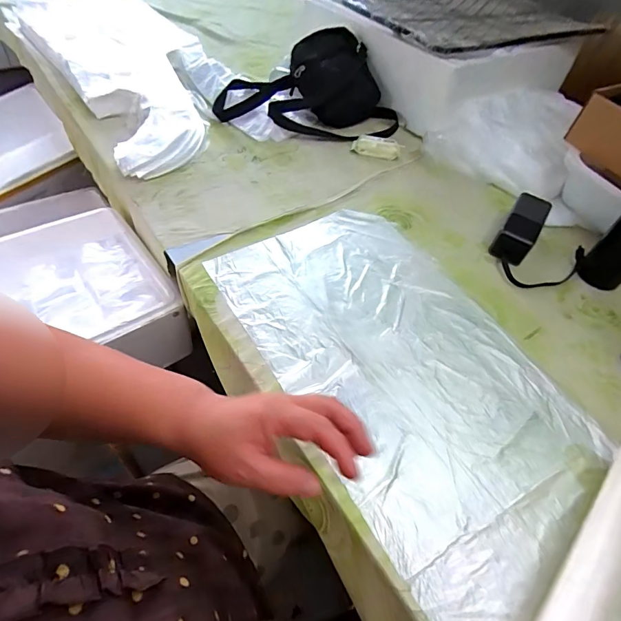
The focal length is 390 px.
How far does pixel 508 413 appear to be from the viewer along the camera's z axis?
1.499ft

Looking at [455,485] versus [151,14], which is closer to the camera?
[455,485]

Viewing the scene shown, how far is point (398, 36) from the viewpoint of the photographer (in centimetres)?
76.6

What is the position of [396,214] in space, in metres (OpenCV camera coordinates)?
(0.147, -0.164, 0.673)

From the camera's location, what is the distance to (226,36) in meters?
1.152

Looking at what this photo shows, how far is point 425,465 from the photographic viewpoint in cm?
41.2

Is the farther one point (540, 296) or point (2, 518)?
point (540, 296)

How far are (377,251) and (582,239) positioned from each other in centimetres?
36.3

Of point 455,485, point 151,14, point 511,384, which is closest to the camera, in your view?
point 455,485

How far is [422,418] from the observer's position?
44.5cm

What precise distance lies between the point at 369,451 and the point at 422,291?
0.304 metres

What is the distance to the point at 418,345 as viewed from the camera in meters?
0.504

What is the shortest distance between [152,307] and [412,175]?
0.521 meters

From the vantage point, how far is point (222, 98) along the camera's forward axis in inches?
33.82

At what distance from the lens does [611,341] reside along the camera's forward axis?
53.4 centimetres

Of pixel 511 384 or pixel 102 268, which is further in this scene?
pixel 102 268

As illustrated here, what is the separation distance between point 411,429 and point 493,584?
0.492 ft

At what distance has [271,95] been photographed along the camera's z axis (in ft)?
2.661

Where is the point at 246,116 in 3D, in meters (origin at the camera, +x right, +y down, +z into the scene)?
(-0.133, -0.400, 0.811)

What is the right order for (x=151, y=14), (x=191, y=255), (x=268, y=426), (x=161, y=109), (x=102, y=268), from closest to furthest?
1. (x=268, y=426)
2. (x=191, y=255)
3. (x=102, y=268)
4. (x=161, y=109)
5. (x=151, y=14)

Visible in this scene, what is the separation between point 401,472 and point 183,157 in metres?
0.635

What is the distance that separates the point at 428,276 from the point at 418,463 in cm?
28.2

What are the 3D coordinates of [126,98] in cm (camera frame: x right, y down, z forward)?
(-35.2, -40.4, 75.1)
